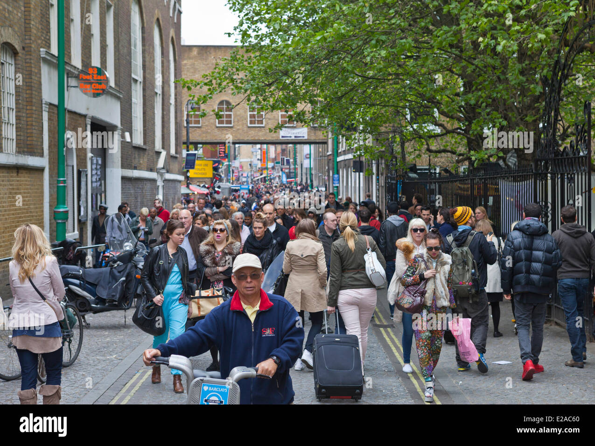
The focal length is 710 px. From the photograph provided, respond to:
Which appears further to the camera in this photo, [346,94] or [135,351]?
[346,94]

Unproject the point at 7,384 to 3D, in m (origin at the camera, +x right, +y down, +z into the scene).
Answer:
(-3.09, 1.72, 7.52)

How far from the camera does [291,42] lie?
563 inches

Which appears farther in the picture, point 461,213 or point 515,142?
point 515,142

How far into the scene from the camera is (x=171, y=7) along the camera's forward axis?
38.6 m

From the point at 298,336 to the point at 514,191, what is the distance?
9.12 metres

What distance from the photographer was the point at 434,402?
7.00 meters

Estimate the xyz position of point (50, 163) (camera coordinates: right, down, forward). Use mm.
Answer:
(-6120, -1486, 17503)

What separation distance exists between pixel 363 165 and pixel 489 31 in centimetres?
2581

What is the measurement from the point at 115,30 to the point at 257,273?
914 inches

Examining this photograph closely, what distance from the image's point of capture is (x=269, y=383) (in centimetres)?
402

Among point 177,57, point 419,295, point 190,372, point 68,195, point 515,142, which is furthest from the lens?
point 177,57

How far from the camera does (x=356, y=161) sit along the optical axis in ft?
108

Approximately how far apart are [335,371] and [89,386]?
265 centimetres

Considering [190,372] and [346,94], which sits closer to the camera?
[190,372]

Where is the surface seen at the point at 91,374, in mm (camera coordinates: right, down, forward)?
(-2380, 1757, 8163)

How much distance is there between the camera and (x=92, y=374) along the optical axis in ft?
26.8

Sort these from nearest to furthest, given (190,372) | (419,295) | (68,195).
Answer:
(190,372) → (419,295) → (68,195)

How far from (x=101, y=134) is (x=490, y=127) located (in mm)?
14162

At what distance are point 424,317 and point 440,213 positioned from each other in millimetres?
5062

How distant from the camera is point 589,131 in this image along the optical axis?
9426 millimetres

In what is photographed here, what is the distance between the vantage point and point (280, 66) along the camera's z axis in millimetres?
16423

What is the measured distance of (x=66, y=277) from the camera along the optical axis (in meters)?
10.7
